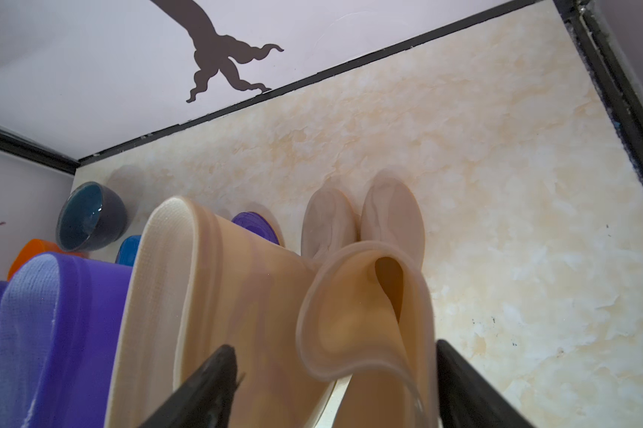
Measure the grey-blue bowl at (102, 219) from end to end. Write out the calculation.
Physical span ≈ 14.0 cm
Endpoints: (91, 181), (91, 250)
Span in pixels = 250 - 181 = 69 px
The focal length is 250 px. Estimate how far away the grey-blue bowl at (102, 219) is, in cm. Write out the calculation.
Depth = focal length * physical span / span in pixels = 250 * 14.0 / 69 = 50.7 cm
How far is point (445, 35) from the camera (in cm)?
42.5
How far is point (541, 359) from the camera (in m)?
0.281
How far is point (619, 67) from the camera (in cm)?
36.0
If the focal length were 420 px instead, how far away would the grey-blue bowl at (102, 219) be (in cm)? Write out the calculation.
Depth = focal length * physical span / span in pixels = 420 * 14.0 / 69 = 85.2 cm
